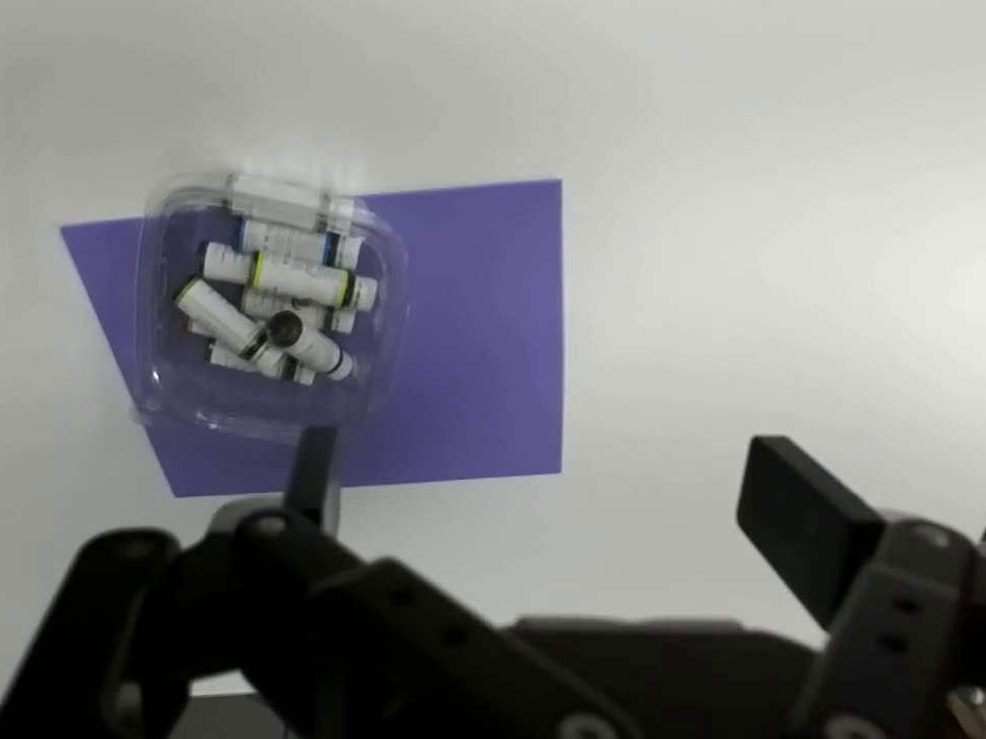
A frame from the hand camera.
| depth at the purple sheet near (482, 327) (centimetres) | 53.5 |
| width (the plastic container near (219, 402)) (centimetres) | 18.3 |
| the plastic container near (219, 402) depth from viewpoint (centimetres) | 58.1 |
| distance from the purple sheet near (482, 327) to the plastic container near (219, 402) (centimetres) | 21.1 |
